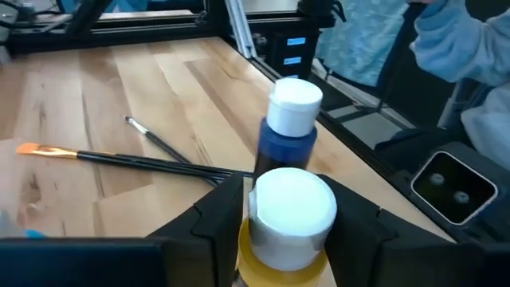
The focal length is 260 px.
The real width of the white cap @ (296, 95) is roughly 0.025m.
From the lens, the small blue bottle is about 0.136m away.
